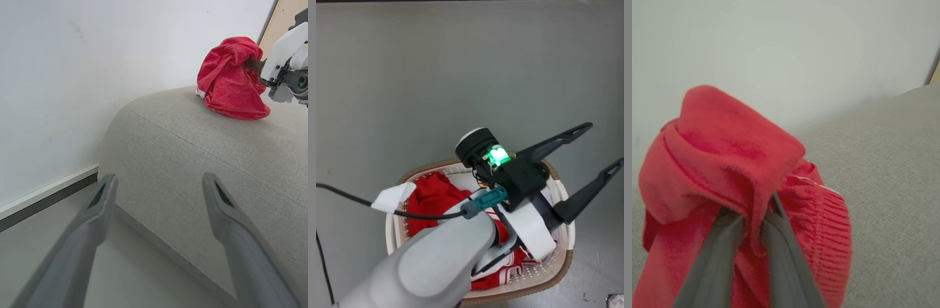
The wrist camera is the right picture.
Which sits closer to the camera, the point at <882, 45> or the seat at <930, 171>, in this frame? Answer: The seat at <930, 171>
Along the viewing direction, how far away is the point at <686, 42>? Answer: About 27.5cm
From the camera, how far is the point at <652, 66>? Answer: About 25.9cm
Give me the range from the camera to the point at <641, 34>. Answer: About 23.6cm
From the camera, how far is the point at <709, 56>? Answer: About 30.4cm
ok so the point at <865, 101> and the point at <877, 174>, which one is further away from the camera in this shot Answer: The point at <865, 101>
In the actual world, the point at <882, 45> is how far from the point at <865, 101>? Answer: About 13.8cm
